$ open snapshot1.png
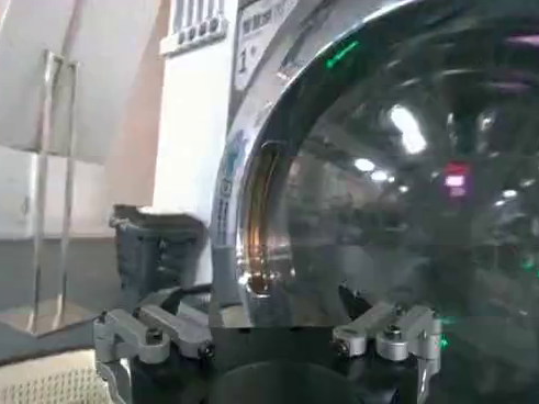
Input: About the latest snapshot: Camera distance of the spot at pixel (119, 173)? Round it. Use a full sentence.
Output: Measured from the camera, the spot at pixel (119, 173) is 11 ft away.
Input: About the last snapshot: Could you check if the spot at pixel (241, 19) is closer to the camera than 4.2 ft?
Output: yes
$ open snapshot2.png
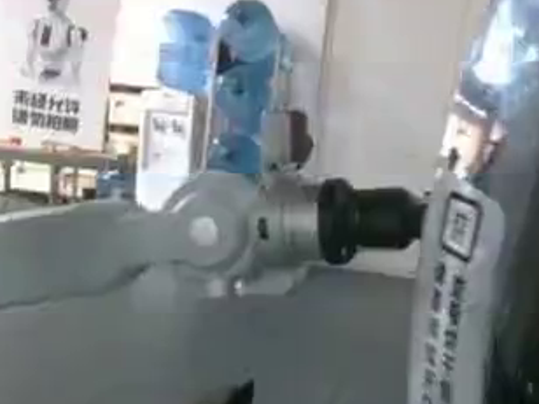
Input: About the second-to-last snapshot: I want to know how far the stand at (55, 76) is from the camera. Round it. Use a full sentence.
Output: Relative to the camera, the stand at (55, 76) sits at a depth of 4 ft.
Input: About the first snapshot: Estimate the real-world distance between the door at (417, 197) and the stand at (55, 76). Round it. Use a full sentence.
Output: Between the door at (417, 197) and the stand at (55, 76), the distance is 5 ft.
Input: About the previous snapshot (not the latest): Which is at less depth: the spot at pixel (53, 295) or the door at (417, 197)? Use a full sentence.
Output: Between the spot at pixel (53, 295) and the door at (417, 197), the one that comes first in depth is the door at (417, 197).
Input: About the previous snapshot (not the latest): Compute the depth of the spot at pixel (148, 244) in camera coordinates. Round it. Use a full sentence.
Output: The spot at pixel (148, 244) is at a depth of 5 ft.
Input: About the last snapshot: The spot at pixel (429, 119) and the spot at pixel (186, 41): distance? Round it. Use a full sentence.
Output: The distance of the spot at pixel (429, 119) from the spot at pixel (186, 41) is about 5 ft.
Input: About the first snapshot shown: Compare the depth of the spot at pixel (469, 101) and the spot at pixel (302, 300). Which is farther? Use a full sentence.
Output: Out of the spot at pixel (469, 101) and the spot at pixel (302, 300), the one further from the camera is the spot at pixel (302, 300).
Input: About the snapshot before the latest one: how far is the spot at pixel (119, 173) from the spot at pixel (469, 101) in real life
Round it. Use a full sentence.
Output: A straight line from the spot at pixel (469, 101) to the spot at pixel (119, 173) would be 11 ft long.
